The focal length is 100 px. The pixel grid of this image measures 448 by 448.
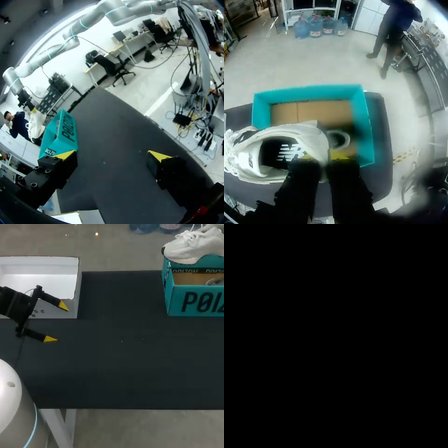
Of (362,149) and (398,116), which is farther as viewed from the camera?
(398,116)

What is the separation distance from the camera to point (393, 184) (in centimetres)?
117.8

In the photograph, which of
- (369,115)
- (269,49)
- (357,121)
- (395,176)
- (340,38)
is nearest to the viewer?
(357,121)

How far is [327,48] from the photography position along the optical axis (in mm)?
1549

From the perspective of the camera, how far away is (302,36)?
57.93 inches

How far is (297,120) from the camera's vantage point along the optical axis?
41.7cm

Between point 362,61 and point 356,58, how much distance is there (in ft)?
0.377

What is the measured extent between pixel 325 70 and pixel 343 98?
113.6 centimetres

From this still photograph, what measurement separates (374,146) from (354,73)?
4.291ft

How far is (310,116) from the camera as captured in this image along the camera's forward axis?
43.3cm

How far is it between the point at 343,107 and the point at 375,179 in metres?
0.443

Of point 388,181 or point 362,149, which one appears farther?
point 388,181

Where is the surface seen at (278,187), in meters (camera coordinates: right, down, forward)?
(-0.277, 0.386, 0.321)

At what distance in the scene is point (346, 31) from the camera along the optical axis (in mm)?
1838

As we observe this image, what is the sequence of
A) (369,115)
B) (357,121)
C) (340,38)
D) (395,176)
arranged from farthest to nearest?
(340,38)
(395,176)
(369,115)
(357,121)

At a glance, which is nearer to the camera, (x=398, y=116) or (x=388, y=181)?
(x=388, y=181)

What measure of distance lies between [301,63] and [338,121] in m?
1.361

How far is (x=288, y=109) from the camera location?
0.418 metres

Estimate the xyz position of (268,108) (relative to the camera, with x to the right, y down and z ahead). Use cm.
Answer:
(-30.7, -1.7, 37.2)

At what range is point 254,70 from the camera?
1.195 meters

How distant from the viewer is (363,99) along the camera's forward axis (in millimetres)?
344

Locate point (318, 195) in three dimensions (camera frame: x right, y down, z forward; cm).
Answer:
(-7.5, 41.7, 35.2)

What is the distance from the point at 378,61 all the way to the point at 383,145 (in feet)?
6.058
